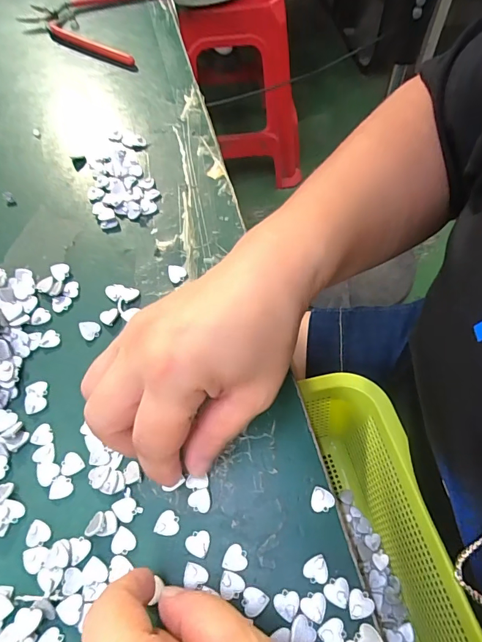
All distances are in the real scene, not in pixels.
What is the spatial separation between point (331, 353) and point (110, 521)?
222mm

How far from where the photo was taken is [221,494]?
0.693ft

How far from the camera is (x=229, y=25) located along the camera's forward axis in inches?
38.55

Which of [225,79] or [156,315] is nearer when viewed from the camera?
[156,315]

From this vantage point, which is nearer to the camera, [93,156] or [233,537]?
[233,537]

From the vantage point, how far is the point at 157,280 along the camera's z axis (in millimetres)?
285

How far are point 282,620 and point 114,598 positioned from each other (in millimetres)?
83

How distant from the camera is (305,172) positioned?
1560mm

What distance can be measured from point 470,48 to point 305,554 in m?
0.292

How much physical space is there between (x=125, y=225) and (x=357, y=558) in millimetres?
302

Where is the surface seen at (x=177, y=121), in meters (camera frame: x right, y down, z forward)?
(-0.053, -0.169, 0.366)

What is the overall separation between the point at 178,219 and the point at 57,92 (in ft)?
0.636

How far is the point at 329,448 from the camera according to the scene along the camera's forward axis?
338 millimetres

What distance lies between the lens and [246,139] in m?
1.197

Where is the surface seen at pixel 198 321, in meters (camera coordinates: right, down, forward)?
(-0.017, 0.001, 0.170)

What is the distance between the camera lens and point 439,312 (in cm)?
18.0

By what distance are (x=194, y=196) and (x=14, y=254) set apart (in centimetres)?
13.6

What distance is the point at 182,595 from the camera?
16.8 cm

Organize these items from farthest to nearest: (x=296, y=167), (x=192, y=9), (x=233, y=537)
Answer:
(x=296, y=167) → (x=192, y=9) → (x=233, y=537)

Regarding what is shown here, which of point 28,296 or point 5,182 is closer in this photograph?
point 28,296

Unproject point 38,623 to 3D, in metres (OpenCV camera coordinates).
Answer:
(-0.094, 0.142, 0.185)

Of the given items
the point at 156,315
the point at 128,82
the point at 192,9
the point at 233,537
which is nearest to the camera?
the point at 156,315

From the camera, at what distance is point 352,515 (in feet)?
1.000
